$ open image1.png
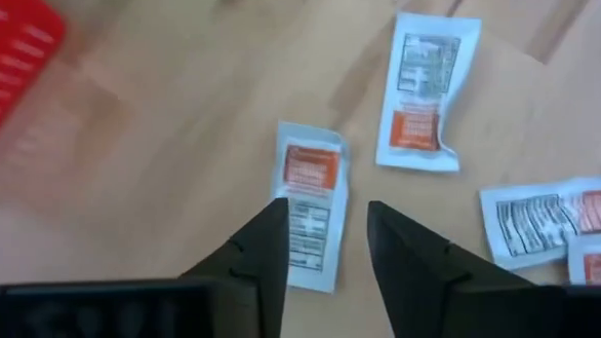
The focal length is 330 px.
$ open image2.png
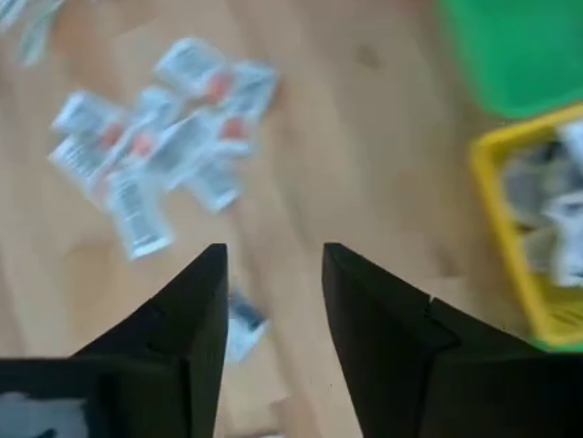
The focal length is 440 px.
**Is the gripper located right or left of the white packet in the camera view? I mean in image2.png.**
right

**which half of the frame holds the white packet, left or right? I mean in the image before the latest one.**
right

